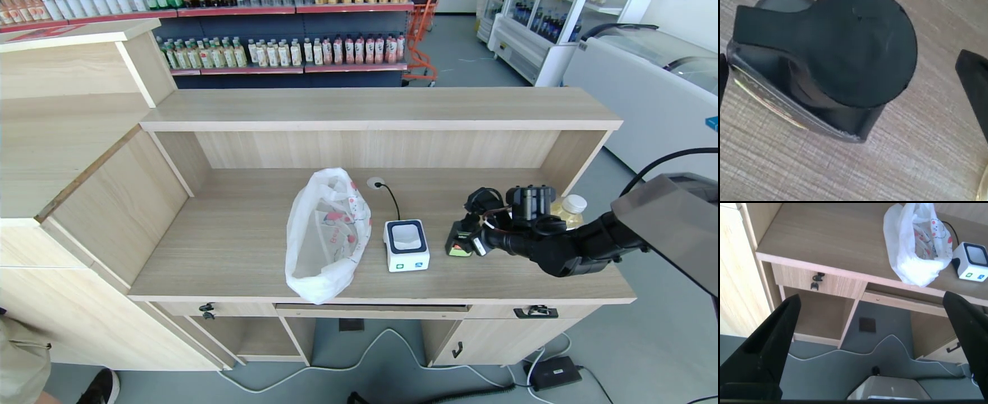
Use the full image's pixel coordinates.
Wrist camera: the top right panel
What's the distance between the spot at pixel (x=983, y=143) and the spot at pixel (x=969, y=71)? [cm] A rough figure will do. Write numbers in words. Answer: Seventeen centimetres.
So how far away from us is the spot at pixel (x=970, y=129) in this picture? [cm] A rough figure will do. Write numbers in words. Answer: Twenty-six centimetres.
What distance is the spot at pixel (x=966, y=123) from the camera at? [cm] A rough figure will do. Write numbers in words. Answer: Twenty-six centimetres.
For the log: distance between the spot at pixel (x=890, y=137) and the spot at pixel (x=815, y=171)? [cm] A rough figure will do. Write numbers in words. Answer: Six centimetres.
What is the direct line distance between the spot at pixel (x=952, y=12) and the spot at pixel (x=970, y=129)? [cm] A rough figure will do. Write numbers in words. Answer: Ten centimetres.
